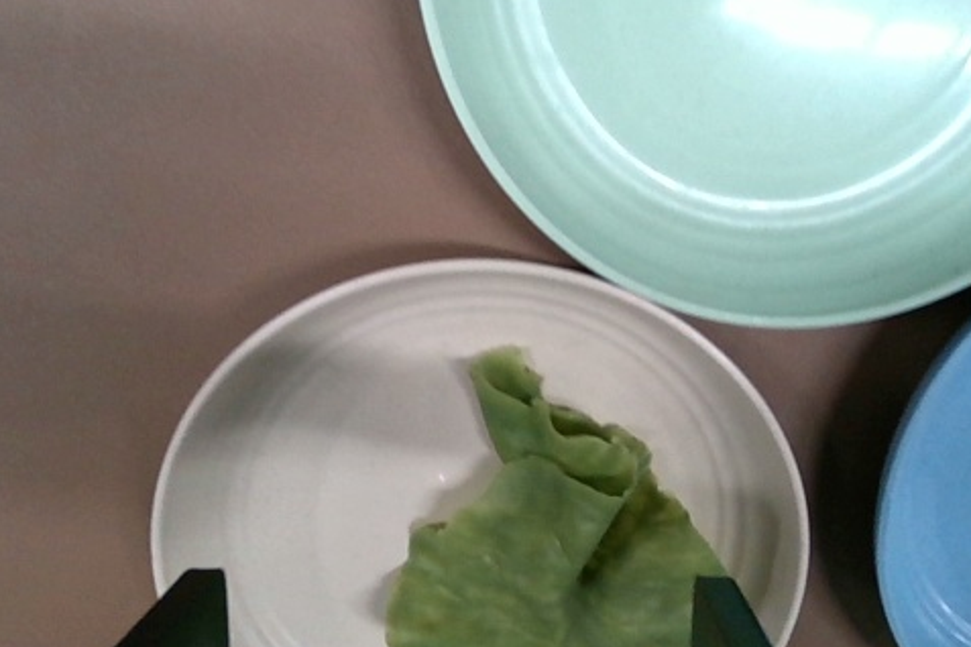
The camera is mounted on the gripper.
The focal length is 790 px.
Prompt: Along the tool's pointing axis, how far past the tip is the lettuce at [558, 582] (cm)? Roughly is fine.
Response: 7cm forward.

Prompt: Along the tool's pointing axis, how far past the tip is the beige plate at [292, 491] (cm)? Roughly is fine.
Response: 9cm forward.

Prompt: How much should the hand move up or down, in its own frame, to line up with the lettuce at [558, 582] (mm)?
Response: You'd move 25mm down.

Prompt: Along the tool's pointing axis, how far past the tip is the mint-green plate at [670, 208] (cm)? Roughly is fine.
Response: 6cm forward.

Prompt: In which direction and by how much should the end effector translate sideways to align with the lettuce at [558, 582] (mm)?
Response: Best guess: 25mm right.

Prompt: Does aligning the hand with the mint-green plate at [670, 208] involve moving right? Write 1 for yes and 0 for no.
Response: 1

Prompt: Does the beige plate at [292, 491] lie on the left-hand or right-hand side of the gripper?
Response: left

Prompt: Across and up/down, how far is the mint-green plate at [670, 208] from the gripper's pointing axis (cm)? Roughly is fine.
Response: Move the gripper 5cm right and 9cm up.

